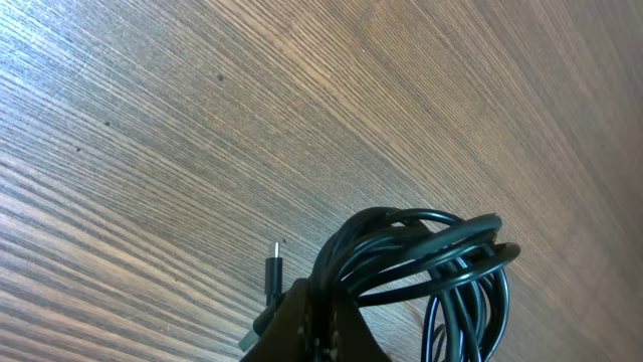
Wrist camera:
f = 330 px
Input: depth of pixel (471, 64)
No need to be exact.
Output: The camera's distance to pixel (471, 64) comes out to 27 centimetres.
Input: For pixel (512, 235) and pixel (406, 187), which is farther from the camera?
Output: Depth comparison of pixel (512, 235) and pixel (406, 187): the farther is pixel (512, 235).
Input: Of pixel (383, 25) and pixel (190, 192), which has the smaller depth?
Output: Looking at pixel (383, 25) and pixel (190, 192), the camera sits closer to pixel (190, 192).
